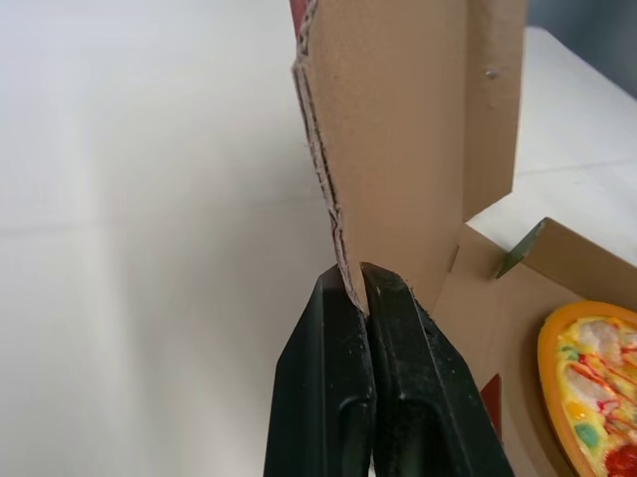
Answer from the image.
depth margin the spot at [529, 332] over the spot at [508, 418] - 50 mm.
distance from camera to the spot at [211, 217] - 294 mm.
direct distance the spot at [136, 252]–the spot at [529, 332] - 277 mm.
Euclidean distance the spot at [612, 298] to the spot at [211, 217] - 319 mm.
depth to the spot at [612, 298] - 306 mm.
camera-to-spot at [505, 159] distance - 288 mm.
